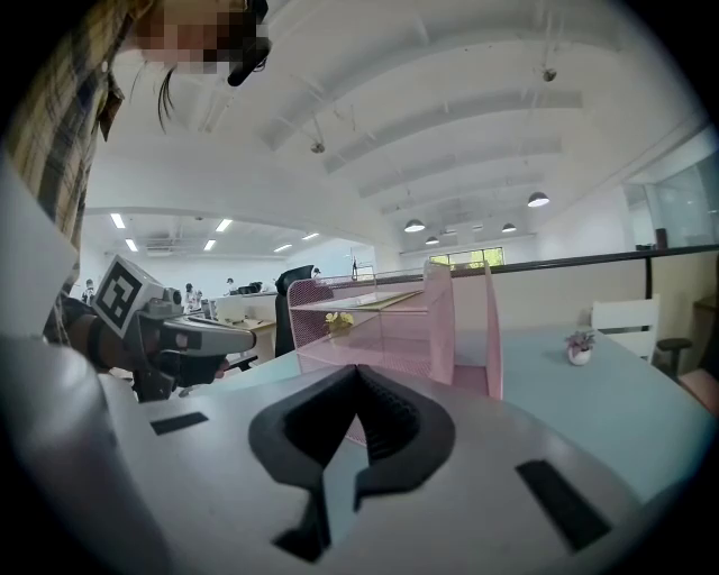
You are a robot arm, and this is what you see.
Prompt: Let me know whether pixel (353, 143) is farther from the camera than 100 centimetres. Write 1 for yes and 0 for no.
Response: 1

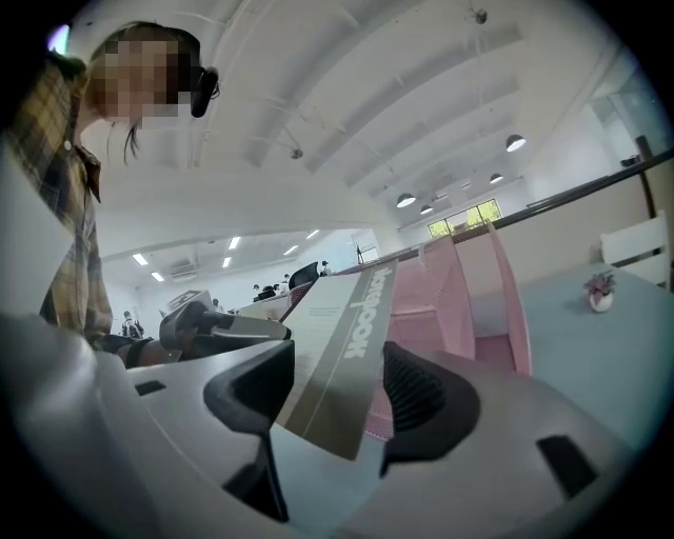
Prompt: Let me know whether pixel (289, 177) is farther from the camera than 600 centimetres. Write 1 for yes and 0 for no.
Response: 0

